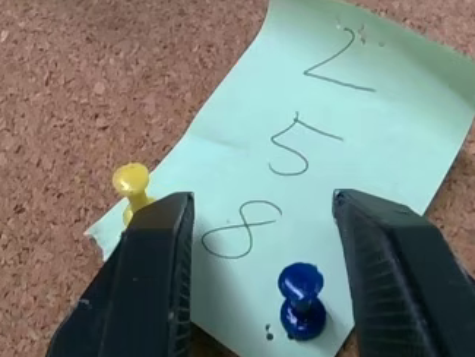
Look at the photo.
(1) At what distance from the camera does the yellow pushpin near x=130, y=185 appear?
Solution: Somewhere near 10.0 cm.
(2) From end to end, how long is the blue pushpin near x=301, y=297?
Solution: It's 1.3 cm long.
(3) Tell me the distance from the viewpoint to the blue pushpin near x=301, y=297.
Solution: Looks like 8.8 cm.
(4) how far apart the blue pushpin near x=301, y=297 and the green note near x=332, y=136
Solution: ~4.5 cm
